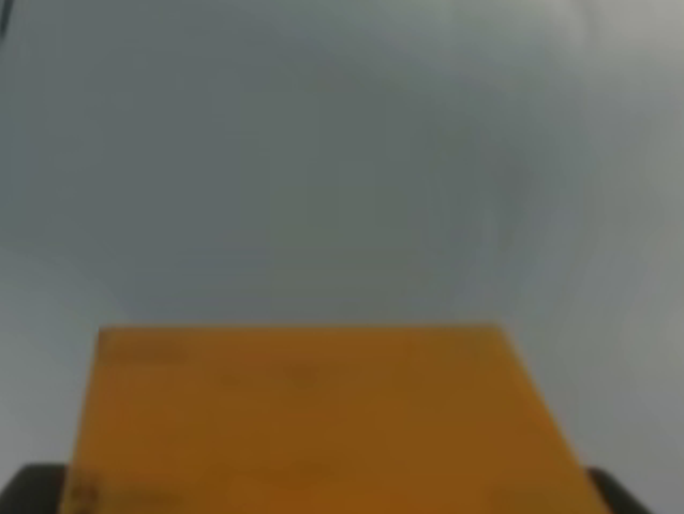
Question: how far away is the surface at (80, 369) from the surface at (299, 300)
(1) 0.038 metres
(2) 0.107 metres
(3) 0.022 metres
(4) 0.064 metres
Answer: 1

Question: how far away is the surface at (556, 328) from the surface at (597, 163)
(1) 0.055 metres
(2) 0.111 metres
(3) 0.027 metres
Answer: 3

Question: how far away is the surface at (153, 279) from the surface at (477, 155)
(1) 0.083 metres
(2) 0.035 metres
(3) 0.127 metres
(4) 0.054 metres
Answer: 4

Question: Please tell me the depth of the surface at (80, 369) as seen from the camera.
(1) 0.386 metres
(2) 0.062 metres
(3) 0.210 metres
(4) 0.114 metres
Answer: 3

